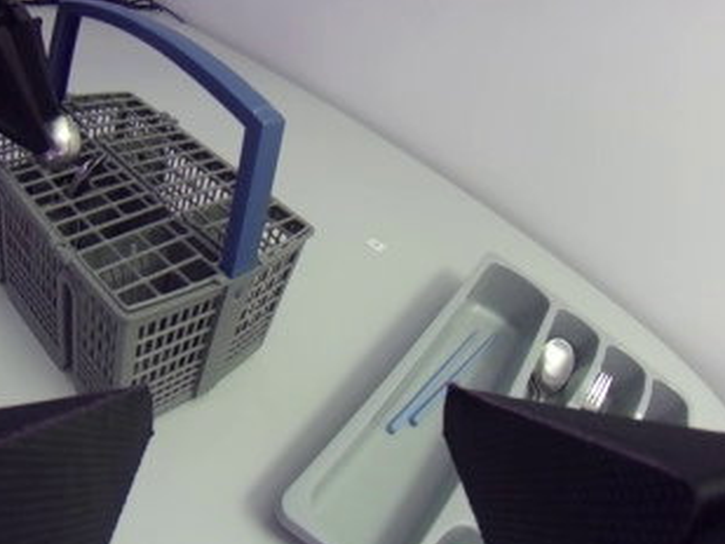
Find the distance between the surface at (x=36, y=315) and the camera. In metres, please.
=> Roughly 0.305 metres
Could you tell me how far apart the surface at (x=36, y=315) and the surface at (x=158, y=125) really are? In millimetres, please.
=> Roughly 167 millimetres
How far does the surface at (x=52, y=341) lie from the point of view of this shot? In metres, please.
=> Roughly 0.301 metres
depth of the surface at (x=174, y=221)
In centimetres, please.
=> Roughly 29.0 centimetres
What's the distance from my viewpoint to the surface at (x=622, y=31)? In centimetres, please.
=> Roughly 58.7 centimetres
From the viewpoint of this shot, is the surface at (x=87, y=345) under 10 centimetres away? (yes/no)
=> No
